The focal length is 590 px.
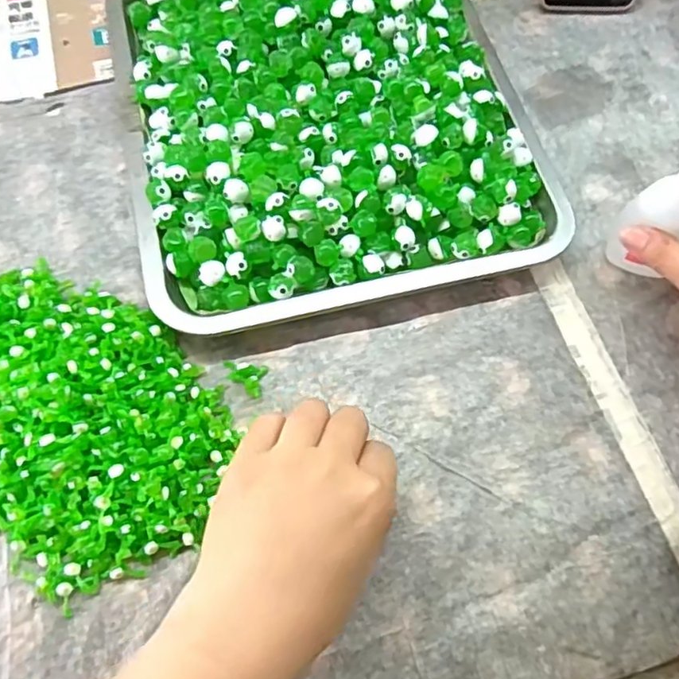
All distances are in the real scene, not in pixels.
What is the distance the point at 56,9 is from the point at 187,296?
284 millimetres

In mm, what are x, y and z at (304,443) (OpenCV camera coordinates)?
(-15, 45, 251)

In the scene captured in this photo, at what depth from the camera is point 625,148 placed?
411 mm

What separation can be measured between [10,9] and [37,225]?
0.669ft

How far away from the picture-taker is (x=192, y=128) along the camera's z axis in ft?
1.215

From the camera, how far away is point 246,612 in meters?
0.209

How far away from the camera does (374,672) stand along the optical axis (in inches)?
10.86

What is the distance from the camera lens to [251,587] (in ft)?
0.699

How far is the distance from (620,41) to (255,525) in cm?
44.5

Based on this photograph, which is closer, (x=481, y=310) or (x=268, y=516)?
(x=268, y=516)

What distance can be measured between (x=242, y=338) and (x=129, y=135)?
155mm

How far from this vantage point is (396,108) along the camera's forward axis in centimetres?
39.1

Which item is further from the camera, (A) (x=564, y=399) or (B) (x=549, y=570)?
(A) (x=564, y=399)

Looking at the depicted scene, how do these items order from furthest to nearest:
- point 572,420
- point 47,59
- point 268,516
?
1. point 47,59
2. point 572,420
3. point 268,516

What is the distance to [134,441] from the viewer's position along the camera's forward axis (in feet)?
0.988

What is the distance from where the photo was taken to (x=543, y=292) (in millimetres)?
366

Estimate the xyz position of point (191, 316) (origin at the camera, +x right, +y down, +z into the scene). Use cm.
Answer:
(-8.4, -1.3, 33.6)

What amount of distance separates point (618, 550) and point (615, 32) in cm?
38.2

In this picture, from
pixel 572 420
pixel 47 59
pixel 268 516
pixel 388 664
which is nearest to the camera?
pixel 268 516

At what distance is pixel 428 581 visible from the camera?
0.958ft

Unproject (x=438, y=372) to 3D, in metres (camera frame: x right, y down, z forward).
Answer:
(0.057, 0.019, 0.340)

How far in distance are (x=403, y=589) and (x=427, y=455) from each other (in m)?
0.070

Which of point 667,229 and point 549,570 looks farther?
point 667,229
